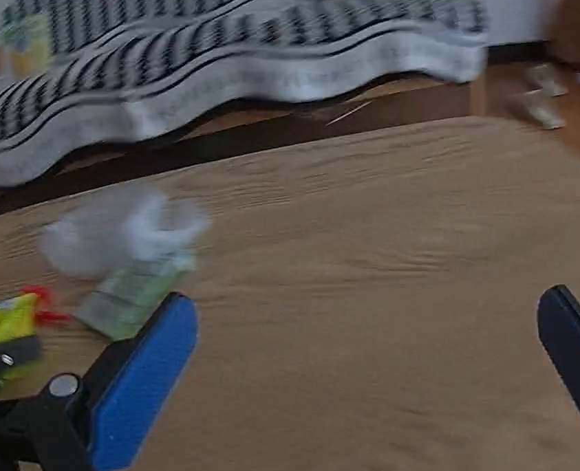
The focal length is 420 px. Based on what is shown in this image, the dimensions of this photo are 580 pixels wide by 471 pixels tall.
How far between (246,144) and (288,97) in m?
0.53

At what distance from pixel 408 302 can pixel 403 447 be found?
0.10m

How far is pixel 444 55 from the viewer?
0.91 meters

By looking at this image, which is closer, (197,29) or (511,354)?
(511,354)

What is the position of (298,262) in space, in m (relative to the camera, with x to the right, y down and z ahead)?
(0.007, 0.021, 0.327)

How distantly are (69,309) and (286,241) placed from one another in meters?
0.20

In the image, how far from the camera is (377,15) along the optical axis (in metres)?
0.87

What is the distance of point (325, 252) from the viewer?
330 mm

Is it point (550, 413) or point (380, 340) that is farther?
point (380, 340)

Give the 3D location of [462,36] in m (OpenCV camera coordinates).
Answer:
(0.413, -0.485, 0.887)

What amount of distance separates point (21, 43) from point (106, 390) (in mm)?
1565

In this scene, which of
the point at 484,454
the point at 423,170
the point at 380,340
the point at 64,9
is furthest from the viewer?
the point at 64,9

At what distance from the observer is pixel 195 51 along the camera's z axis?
87.6 cm

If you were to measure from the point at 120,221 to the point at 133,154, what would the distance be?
2.355 feet

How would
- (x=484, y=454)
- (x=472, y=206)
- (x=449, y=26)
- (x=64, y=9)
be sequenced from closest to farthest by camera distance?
(x=484, y=454), (x=472, y=206), (x=449, y=26), (x=64, y=9)

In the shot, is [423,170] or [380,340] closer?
[380,340]

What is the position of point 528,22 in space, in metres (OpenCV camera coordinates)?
(1.125, -1.016, 1.599)

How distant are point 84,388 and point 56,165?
103.0 cm

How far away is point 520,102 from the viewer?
138.8cm

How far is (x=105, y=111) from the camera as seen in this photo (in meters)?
0.88

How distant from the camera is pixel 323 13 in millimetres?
889

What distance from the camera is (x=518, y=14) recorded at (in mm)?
1576

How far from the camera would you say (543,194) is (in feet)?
1.07
